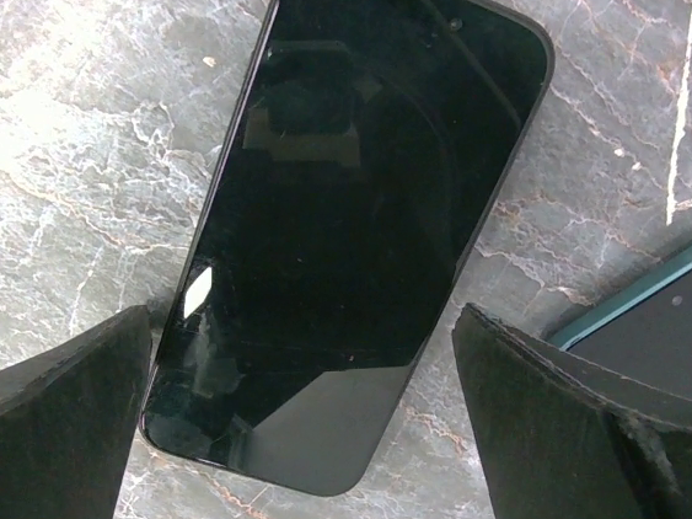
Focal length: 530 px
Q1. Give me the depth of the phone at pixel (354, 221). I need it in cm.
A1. 14.4 centimeters

